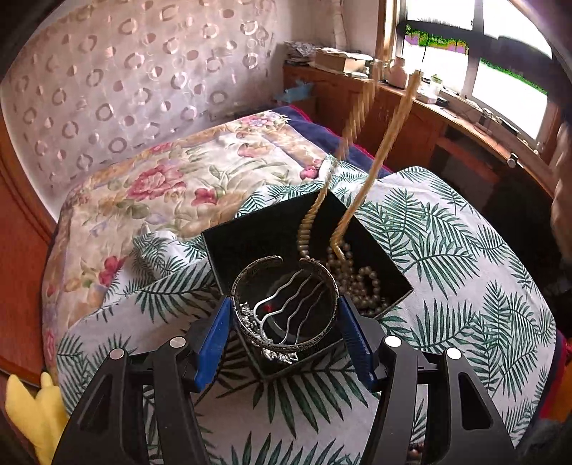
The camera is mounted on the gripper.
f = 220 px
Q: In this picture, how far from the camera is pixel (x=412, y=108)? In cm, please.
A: 94.1 cm.
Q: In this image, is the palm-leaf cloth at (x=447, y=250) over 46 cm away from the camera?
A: No.
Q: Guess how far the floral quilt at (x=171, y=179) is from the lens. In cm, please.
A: 78.9 cm.
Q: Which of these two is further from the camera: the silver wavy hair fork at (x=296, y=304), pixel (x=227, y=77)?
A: Pixel (x=227, y=77).
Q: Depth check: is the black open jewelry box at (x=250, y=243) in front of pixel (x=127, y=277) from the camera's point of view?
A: Yes.
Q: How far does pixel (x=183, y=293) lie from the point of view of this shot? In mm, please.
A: 202 mm.
